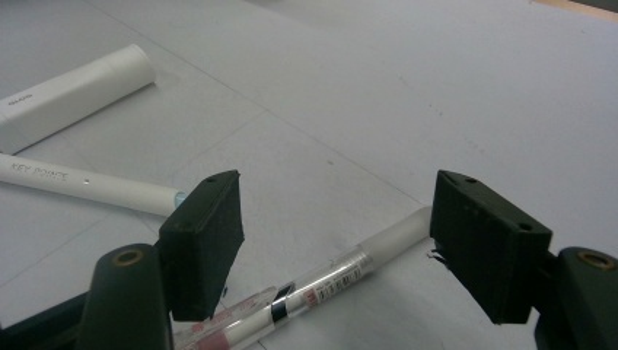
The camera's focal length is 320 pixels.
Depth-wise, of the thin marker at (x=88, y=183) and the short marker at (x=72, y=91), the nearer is the thin marker.
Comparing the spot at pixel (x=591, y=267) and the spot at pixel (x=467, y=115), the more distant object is the spot at pixel (x=467, y=115).
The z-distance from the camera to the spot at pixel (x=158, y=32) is 9.9 inches.
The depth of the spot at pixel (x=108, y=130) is 7.0 inches.
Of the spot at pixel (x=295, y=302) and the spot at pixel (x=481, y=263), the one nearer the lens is the spot at pixel (x=481, y=263).
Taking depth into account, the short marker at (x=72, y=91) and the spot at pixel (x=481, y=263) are 8.1 inches apart.
